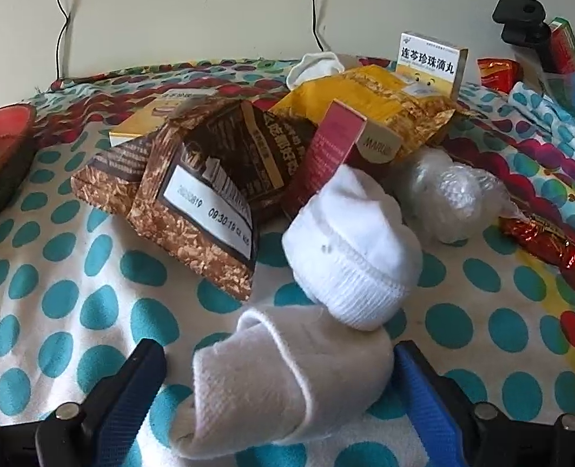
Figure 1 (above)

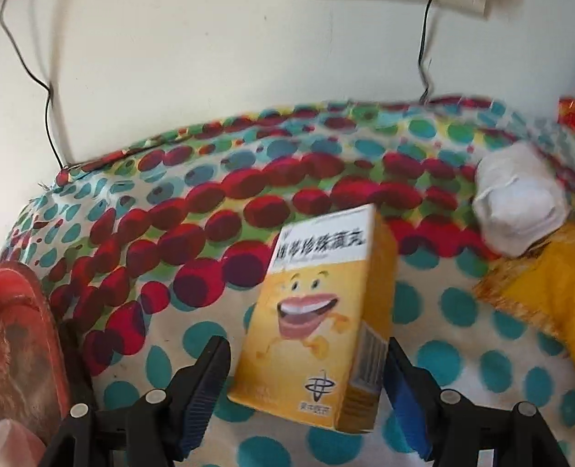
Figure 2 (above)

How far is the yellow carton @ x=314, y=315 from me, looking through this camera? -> 9.7 cm
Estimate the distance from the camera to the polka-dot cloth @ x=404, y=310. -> 13.2 cm
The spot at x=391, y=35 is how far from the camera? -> 20.0 cm
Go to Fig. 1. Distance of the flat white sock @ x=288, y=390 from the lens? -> 8.6 cm
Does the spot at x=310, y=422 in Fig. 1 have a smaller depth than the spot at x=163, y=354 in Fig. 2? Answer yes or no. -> yes
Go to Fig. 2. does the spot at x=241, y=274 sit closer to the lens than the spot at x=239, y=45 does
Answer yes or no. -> yes
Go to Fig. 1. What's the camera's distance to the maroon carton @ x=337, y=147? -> 14.5 cm
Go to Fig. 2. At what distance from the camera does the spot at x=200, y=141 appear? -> 24.9 cm
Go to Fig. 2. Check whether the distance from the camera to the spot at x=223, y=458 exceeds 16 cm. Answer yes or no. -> no
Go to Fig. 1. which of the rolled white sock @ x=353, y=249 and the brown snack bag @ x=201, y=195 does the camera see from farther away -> the brown snack bag
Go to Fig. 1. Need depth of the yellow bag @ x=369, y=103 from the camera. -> 19.5 cm
